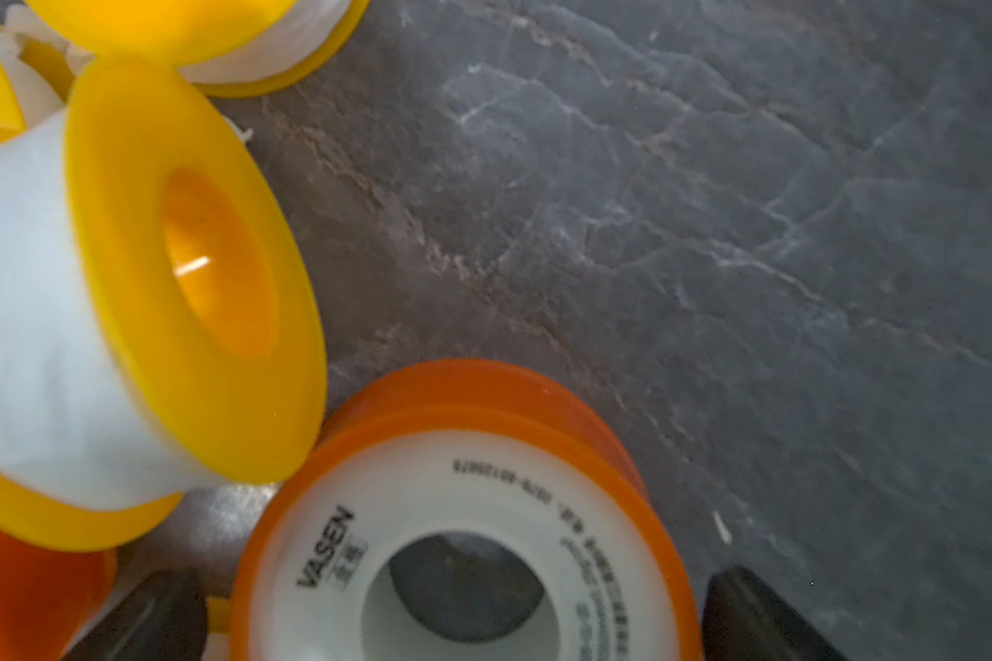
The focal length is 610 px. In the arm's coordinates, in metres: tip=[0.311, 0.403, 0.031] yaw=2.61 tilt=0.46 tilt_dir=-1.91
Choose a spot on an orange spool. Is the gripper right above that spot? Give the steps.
Orange spool: pixel (617, 606)
Going straight down, the gripper lands at: (466, 537)
Gap right in the picture ≈ 0.025 m
Gap up in the picture ≈ 0.002 m
Picture right, in the arm's axes = (cos(yaw), sin(yaw)) = (cos(2.61), sin(2.61)) = (-0.862, 0.507)
Picture up, in the arm's axes = (-sin(yaw), cos(yaw)) = (-0.507, -0.862)
Move = gap right * picture right + gap up * picture up = 0.025 * (-0.862, 0.507) + 0.002 * (-0.507, -0.862) = (-0.023, 0.011) m
New position = tip + move = (0.311, 0.403) + (-0.023, 0.011) = (0.288, 0.414) m
Distance to move = sqrt((-0.023)^2 + 0.011^2) = 0.025 m
Lined up (within 0.02 m)? 0.025 >= 0.02, so no
